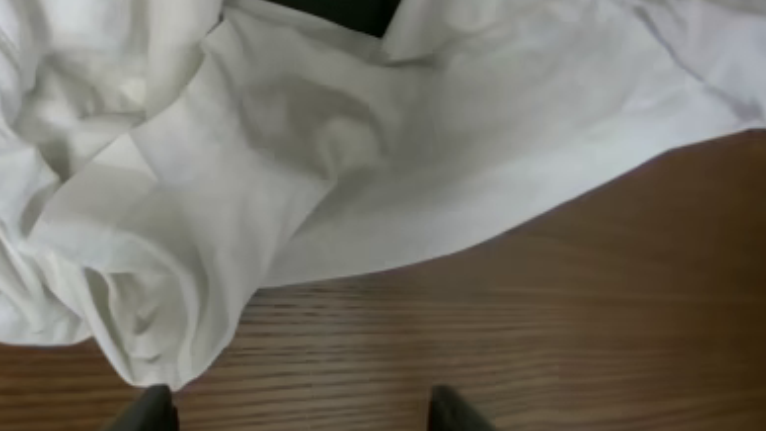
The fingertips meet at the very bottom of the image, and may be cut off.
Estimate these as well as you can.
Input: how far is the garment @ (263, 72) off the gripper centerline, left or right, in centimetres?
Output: About 1.6cm left.
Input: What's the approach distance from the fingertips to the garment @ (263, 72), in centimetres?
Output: 16.5cm in the pointing direction.
